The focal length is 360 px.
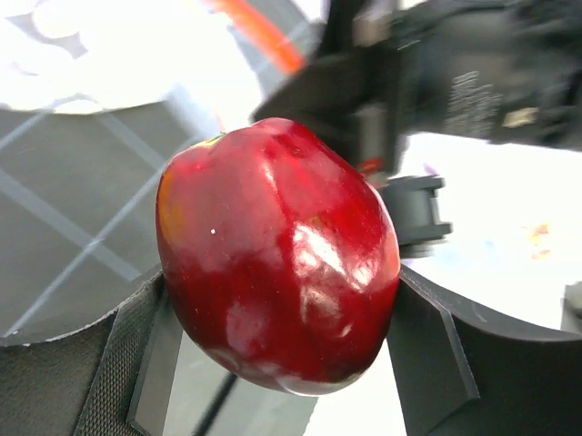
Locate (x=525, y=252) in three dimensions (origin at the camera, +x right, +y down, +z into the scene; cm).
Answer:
(48.9, 6.9, 74.1)

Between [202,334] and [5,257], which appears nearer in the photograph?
[202,334]

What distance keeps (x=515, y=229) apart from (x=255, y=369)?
2.549 feet

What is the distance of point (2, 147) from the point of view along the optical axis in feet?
0.98

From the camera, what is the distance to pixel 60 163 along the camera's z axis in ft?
1.05

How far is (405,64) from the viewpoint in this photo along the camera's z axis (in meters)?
0.13

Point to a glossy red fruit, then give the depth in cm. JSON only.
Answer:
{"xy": [277, 254], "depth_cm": 8.7}

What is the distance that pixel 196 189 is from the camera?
0.315 ft

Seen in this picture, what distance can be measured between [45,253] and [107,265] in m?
0.05

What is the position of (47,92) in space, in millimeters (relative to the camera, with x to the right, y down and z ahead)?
(-222, -116, 321)

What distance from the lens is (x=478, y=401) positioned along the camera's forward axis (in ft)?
0.23

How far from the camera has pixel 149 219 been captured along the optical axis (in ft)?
1.16

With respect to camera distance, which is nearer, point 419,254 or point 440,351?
point 440,351

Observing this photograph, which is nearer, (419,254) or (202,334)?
(202,334)

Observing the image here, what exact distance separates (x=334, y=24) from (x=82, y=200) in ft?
0.93

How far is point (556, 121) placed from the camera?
13.0 cm

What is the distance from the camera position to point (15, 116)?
30.8cm

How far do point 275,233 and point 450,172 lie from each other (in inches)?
26.27
